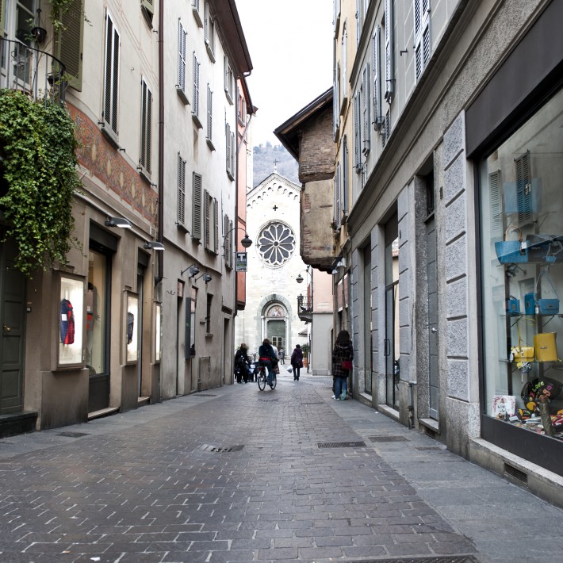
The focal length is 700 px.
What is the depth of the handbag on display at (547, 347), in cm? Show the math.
Opposite edges: (546, 332), (546, 362)
True span ≈ 24.6 cm
Span in pixels = 362 − 332 = 30 px
Distance from the camera = focal length × true span ÷ span in pixels = 700 × 24.6 ÷ 30 = 574.0 cm
